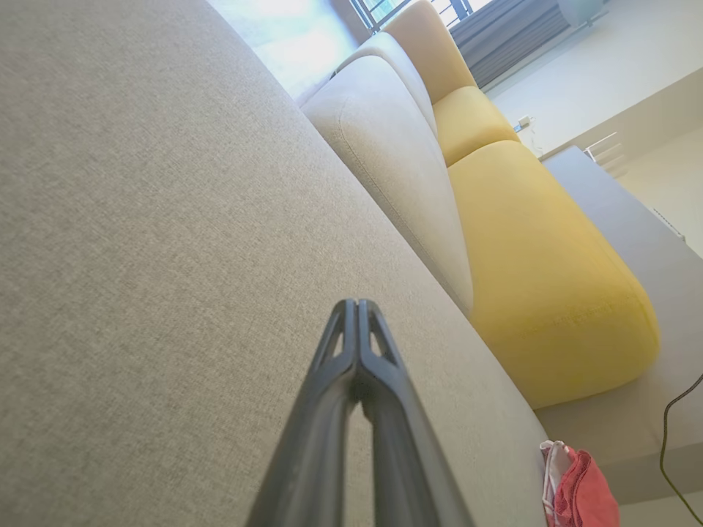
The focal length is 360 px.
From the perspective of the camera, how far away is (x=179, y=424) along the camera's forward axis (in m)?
0.148

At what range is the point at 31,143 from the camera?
15.0 centimetres

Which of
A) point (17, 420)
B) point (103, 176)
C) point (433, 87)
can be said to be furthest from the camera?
point (433, 87)

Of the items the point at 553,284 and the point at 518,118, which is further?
the point at 518,118

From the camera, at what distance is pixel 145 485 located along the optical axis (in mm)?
131

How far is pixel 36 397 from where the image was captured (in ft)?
0.384

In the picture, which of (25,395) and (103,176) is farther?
(103,176)

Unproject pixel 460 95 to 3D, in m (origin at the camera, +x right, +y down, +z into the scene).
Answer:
(0.741, -1.136, 2.448)

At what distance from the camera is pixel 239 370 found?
180mm

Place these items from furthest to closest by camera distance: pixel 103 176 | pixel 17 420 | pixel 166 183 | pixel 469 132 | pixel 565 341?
pixel 469 132 > pixel 565 341 > pixel 166 183 > pixel 103 176 > pixel 17 420

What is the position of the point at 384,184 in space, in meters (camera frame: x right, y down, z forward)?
(0.062, -0.147, 0.678)

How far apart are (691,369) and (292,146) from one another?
101.1 cm

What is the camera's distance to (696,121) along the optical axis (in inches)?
65.77

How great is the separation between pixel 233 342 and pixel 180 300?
0.111 ft

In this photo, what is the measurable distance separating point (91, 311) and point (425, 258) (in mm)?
655

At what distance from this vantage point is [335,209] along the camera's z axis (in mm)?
345

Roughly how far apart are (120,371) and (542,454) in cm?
64.7

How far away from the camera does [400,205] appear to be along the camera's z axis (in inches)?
27.62

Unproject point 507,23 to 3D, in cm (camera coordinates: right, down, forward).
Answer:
(137.0, -210.3, 314.7)

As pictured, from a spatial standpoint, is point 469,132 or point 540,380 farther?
point 469,132

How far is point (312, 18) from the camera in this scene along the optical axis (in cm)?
230.6

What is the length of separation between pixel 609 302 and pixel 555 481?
43.5 centimetres

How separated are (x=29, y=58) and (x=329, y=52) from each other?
244.9 cm
